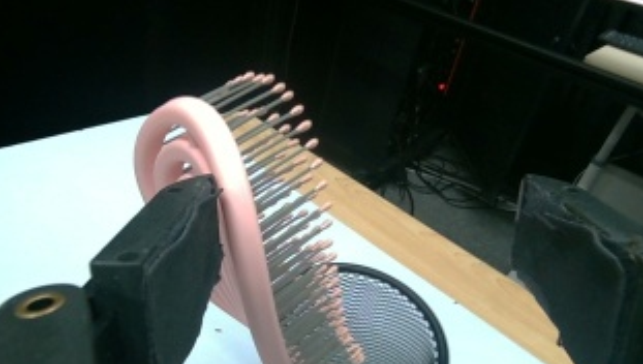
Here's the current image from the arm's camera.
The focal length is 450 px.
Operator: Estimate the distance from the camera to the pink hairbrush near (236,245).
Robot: about 3.6 inches
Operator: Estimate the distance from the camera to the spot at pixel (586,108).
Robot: about 64.4 inches
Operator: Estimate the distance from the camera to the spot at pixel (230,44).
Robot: about 55.8 inches
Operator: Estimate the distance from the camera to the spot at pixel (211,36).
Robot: about 53.4 inches
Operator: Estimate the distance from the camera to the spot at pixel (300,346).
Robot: about 5.0 inches
